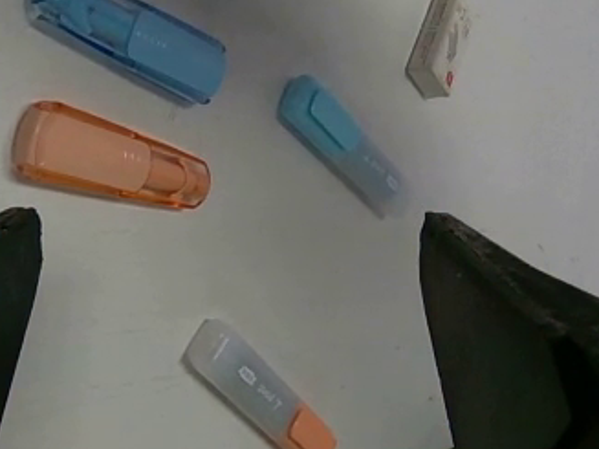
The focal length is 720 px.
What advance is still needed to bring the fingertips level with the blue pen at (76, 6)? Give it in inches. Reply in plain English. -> The forward offset of the blue pen at (76, 6) from the gripper's fingertips along the approach axis is 4in.
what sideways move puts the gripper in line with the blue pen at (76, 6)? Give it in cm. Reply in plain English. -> Relative to the jaws, the side-to-side position of the blue pen at (76, 6) is 5cm to the left.
